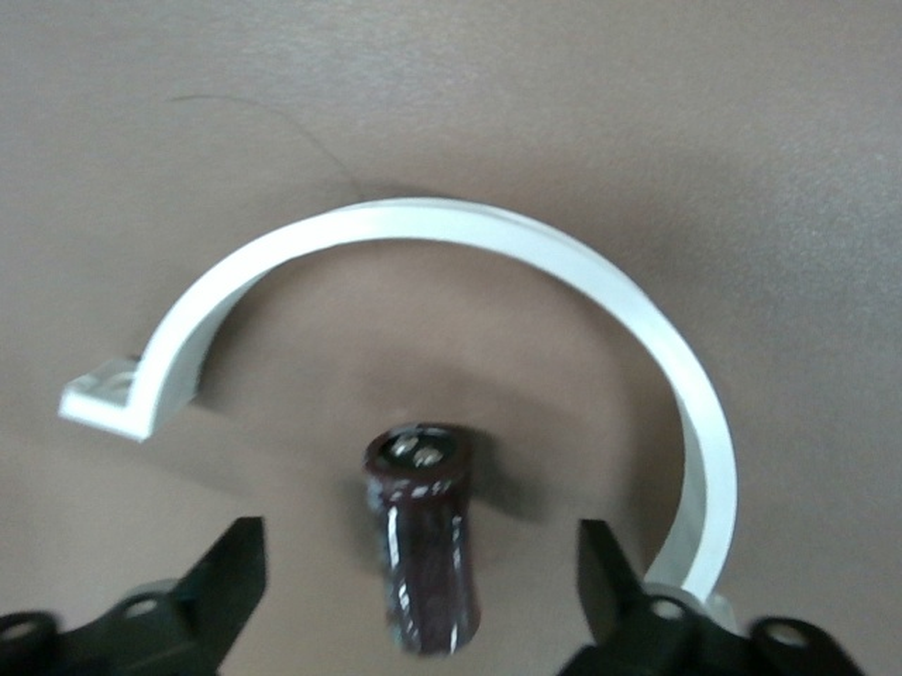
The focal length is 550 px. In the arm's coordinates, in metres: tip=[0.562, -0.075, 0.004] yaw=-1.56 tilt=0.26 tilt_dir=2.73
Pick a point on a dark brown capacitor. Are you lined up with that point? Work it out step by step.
Dark brown capacitor: at (417, 465)
Spot straight below the gripper: (421, 550)
Gap right in the image: about 0.001 m
Gap up in the image: about 0.035 m
Image right, in the arm's axes = (cos(yaw), sin(yaw)) = (cos(-1.56), sin(-1.56)) = (0.011, -1.000)
Image up, in the arm's axes = (-sin(yaw), cos(yaw)) = (1.000, 0.011)
Move = gap right * image right + gap up * image up = 0.001 * (0.011, -1.000) + 0.035 * (1.000, 0.011) = (0.035, -0.001) m
New position = tip + move = (0.562, -0.075) + (0.035, -0.001) = (0.597, -0.076) m
Distance to move = sqrt(0.035^2 + (-0.001)^2) = 0.035 m
Lined up (within 0.02 m)? 0.035 >= 0.02, so no
